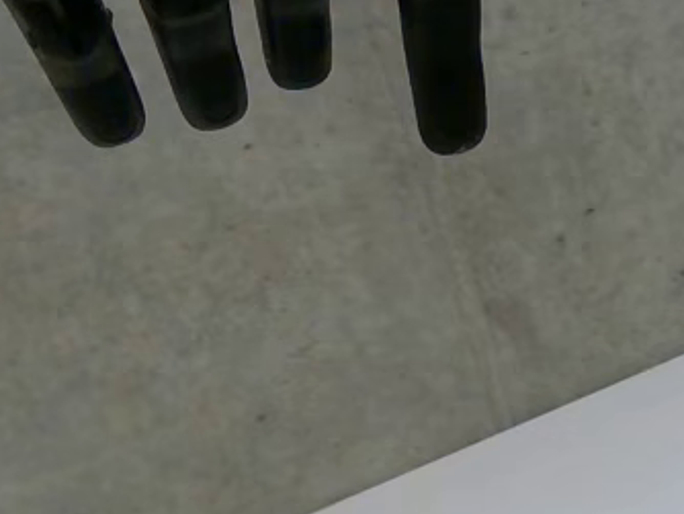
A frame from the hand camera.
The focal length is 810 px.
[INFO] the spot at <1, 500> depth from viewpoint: 68.0 centimeters.
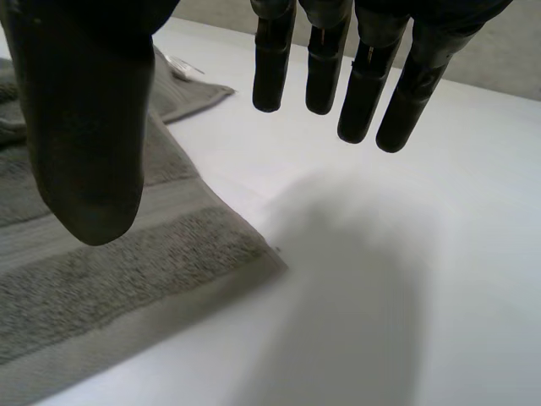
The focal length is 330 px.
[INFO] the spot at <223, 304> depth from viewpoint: 15.6 centimeters.
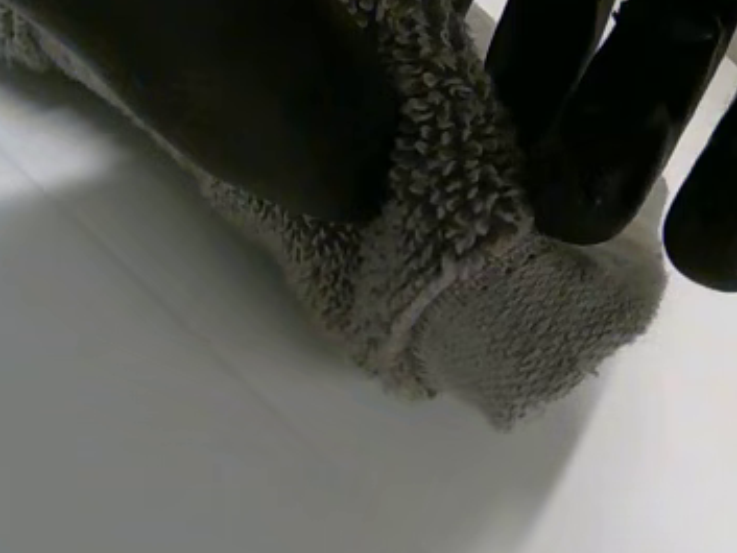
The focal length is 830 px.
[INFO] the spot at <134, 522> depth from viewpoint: 11.0 centimeters.
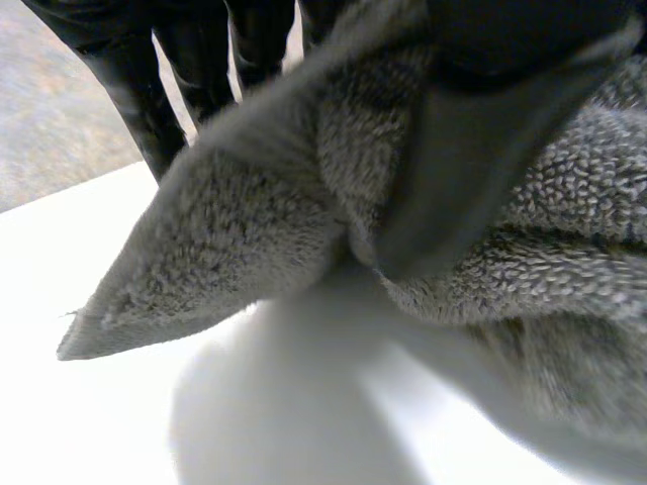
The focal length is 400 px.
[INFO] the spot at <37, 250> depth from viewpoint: 37.8 centimeters.
